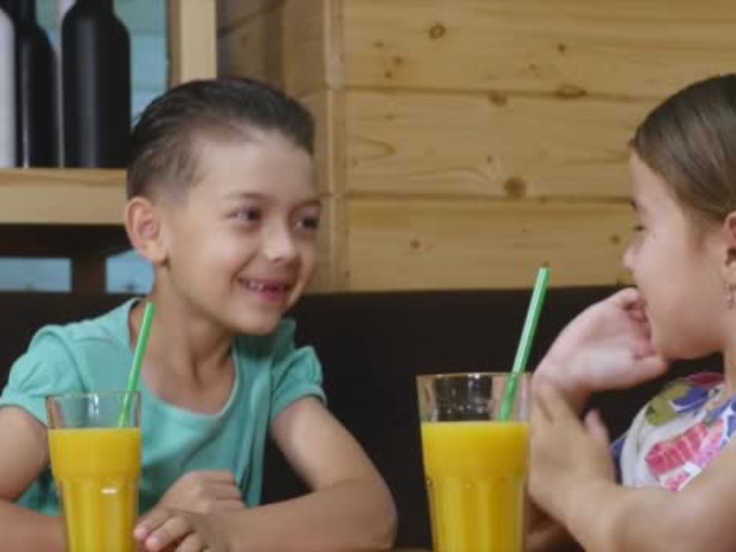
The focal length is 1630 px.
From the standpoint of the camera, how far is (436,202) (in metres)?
2.53

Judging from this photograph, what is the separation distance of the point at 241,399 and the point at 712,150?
2.45 ft

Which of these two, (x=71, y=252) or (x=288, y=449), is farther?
(x=71, y=252)

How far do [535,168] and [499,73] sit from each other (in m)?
0.16

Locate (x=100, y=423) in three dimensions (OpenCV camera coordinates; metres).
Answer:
(-0.22, 0.12, 1.32)

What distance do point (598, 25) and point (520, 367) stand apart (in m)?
1.40

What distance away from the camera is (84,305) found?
6.92 ft

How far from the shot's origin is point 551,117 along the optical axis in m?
2.59

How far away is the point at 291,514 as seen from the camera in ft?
5.48

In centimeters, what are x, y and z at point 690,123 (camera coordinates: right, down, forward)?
(29, -14, 148)

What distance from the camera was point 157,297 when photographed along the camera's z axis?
1.99 metres

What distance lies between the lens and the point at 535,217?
2.59 meters

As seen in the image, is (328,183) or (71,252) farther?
(71,252)

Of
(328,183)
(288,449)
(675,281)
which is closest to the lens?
(675,281)

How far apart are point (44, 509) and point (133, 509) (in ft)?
1.83

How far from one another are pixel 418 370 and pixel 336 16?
0.58 meters

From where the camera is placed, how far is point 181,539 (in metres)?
1.44

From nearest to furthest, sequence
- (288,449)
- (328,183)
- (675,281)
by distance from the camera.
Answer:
(675,281), (288,449), (328,183)

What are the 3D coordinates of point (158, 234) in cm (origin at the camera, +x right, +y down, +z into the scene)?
(-25, -5, 196)

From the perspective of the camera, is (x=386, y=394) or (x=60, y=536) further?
(x=386, y=394)

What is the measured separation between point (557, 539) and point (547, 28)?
1.18 meters

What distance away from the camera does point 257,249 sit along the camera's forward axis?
1.86 meters

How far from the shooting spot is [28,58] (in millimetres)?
2511
